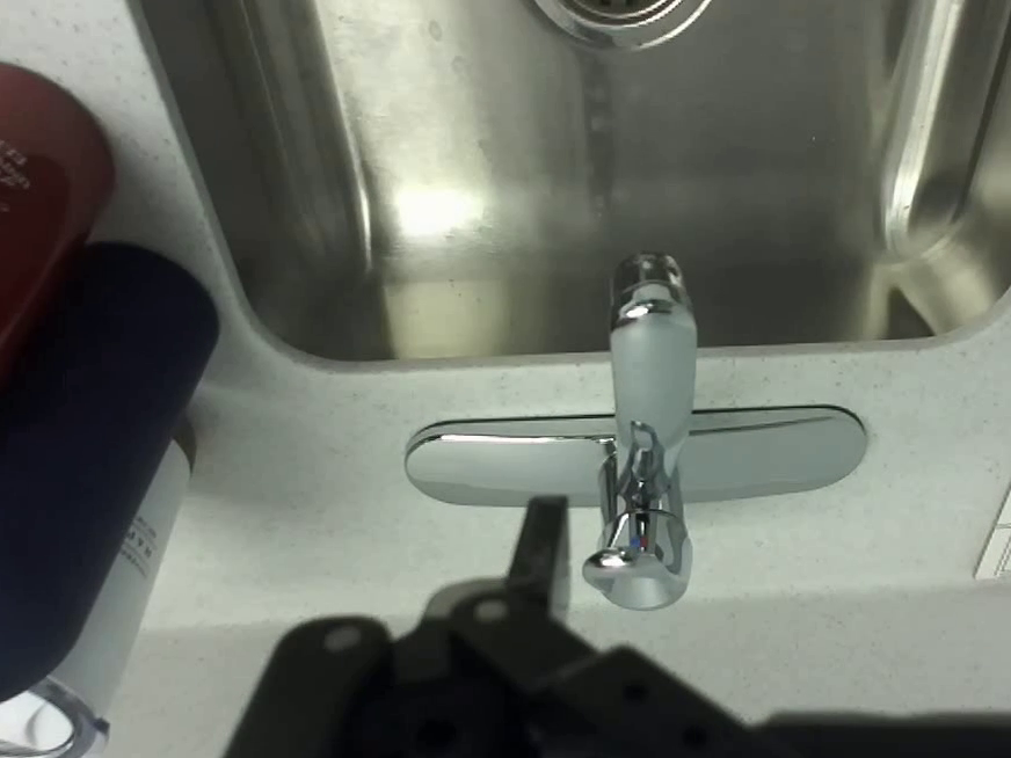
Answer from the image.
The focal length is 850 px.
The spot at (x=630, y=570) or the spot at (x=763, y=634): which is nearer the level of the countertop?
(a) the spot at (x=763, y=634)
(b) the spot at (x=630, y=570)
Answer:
(a)
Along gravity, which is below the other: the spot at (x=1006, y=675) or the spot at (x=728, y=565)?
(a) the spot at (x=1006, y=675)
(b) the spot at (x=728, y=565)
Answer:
(b)
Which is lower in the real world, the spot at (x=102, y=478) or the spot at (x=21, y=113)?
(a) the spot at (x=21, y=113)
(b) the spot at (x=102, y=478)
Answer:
(a)
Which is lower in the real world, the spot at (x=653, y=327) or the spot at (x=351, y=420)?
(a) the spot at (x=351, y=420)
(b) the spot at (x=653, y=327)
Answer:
(a)
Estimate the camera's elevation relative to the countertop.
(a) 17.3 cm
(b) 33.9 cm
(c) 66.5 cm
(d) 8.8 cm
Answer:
(b)
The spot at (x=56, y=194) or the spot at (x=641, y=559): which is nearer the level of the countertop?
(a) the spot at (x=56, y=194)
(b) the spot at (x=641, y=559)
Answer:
(a)
